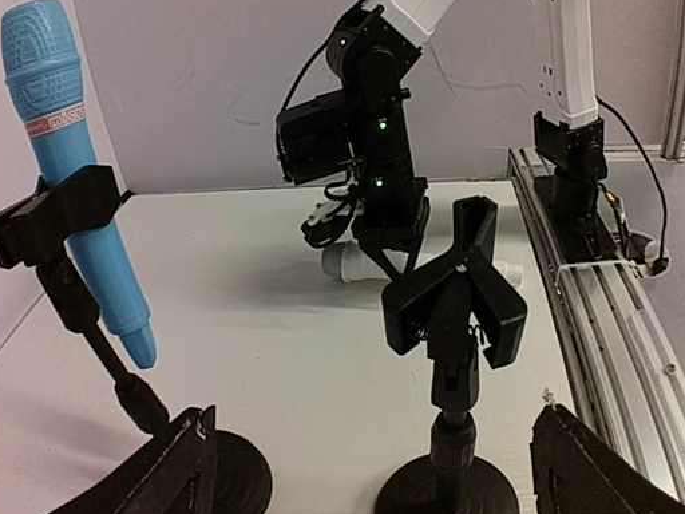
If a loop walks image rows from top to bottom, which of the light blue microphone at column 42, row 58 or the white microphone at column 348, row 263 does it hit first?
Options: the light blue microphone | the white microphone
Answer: the light blue microphone
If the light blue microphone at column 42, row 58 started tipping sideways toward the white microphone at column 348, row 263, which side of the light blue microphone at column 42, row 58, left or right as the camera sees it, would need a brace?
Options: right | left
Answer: right
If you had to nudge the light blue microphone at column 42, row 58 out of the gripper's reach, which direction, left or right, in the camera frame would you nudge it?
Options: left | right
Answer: left
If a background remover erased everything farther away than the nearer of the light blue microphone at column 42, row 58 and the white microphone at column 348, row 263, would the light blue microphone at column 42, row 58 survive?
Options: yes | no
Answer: yes
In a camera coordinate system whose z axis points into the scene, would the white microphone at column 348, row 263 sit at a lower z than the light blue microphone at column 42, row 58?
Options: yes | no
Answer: no
